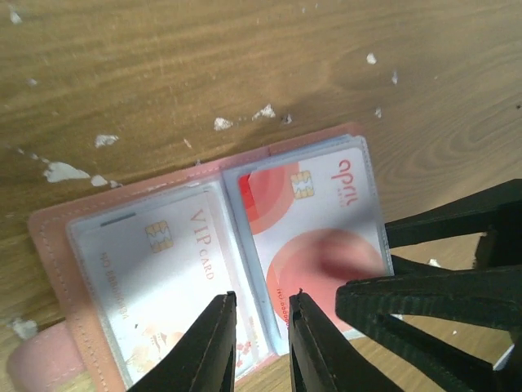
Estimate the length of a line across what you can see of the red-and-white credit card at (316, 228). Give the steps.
Physical size ≈ 7.8 cm
Edge pixels: (299, 161), (343, 332)
Apparent size = √((343 − 299)² + (332 − 161)²) = 177 px
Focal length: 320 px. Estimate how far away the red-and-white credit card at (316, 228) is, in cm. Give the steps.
Distance from the camera = focal length × physical size / apparent size = 320 × 7.8 / 177 = 14.1 cm
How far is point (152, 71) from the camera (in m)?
0.131
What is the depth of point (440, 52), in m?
0.219
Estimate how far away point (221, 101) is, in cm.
14.5
